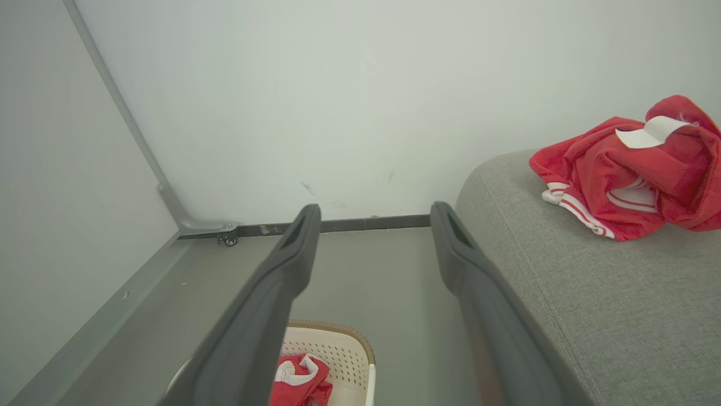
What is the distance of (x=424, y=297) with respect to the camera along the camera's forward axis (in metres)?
0.707

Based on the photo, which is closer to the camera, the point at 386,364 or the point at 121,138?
the point at 386,364

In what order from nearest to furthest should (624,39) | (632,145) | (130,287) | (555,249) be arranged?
(632,145) < (555,249) < (624,39) < (130,287)

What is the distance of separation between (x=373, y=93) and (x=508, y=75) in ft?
1.023

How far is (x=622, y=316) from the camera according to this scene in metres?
0.219

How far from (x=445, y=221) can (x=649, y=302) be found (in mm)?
246

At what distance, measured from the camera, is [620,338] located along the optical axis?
8.24 inches

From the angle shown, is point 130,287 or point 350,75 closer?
point 350,75

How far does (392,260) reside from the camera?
32.50 inches

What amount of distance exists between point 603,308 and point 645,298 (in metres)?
0.032

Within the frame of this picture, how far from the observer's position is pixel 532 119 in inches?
26.43

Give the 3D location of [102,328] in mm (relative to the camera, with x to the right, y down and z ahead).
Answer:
(-691, 277, 707)

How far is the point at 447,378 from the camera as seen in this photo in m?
0.544

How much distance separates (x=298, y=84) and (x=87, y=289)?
742 millimetres

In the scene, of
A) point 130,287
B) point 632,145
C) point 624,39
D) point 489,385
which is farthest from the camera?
point 130,287

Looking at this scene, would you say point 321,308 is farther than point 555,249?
Yes

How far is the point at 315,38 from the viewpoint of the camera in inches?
25.07

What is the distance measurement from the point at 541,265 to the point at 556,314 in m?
0.058

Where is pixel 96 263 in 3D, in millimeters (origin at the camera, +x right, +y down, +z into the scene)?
(-689, 102, 694)

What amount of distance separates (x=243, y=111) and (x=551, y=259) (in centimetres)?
79.4

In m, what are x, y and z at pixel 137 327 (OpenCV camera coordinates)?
(-0.627, 0.287, 0.752)

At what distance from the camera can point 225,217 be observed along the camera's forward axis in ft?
3.242

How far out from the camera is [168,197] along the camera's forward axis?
92.1 cm
